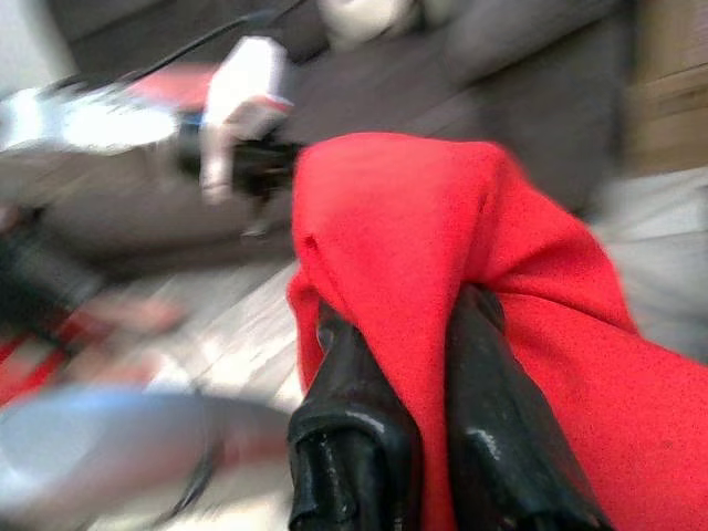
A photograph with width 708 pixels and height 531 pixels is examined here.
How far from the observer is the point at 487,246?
0.09 meters

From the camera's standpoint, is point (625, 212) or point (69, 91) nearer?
point (69, 91)

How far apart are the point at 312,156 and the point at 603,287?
78mm

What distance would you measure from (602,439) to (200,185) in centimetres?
27.5

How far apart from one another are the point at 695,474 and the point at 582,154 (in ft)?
2.97

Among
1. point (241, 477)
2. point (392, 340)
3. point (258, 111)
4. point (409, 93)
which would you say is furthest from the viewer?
point (409, 93)

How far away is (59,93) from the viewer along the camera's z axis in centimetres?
27.0

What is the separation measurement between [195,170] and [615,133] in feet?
2.89

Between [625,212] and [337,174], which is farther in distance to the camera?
[625,212]

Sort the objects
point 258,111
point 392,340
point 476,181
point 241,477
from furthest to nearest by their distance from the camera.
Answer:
point 241,477
point 258,111
point 476,181
point 392,340

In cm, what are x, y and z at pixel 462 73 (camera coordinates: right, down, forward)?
(21.0, -35.7, 83.8)

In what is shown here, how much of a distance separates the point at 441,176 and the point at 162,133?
0.801ft

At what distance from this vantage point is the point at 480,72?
83.2 centimetres

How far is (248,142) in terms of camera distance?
278mm

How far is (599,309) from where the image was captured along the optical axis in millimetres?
105

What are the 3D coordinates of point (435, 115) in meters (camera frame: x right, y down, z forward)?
(0.158, -0.278, 0.842)

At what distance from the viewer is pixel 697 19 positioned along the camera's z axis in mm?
825

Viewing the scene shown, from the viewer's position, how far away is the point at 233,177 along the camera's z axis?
28.8 centimetres

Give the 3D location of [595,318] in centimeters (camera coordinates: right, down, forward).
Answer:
(5.8, 1.3, 10.5)

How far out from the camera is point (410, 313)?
0.205 ft

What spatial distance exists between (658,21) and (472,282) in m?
1.02

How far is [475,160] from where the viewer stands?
0.09 metres

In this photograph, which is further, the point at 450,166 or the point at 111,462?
the point at 111,462
